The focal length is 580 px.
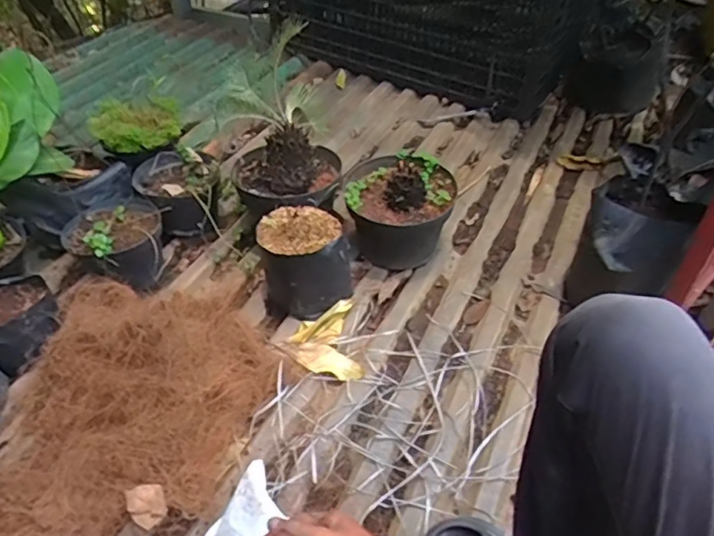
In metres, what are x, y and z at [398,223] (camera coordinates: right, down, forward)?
(0.074, -0.081, 1.043)

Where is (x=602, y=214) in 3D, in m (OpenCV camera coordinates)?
(0.401, -0.088, 0.941)

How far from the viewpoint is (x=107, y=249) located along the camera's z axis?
96.5 centimetres

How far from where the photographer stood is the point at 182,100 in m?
1.639

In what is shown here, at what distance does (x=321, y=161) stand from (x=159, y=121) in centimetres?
35.7

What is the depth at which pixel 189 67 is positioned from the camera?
174.5cm

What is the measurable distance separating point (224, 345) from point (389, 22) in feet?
4.496

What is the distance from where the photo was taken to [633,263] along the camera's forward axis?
94.4cm

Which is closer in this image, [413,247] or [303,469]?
[303,469]

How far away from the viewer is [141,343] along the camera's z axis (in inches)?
32.97

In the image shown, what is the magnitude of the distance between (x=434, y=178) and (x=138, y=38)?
127.7 centimetres

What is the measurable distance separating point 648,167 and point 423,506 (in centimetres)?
74.5

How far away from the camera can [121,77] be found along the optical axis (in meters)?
1.764

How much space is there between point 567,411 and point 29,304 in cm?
85.0

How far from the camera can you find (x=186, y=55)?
1858 mm

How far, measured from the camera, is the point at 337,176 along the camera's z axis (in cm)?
115.3

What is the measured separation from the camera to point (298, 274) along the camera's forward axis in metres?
0.975

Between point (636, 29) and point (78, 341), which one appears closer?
point (78, 341)

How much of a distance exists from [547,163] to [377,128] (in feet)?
1.523

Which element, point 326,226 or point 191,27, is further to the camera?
point 191,27

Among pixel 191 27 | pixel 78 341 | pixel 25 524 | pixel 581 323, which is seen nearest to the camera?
pixel 581 323

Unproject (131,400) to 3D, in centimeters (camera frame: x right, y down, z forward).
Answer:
(-31.0, 18.3, 79.0)

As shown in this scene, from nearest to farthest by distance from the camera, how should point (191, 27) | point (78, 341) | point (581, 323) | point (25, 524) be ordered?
1. point (581, 323)
2. point (25, 524)
3. point (78, 341)
4. point (191, 27)
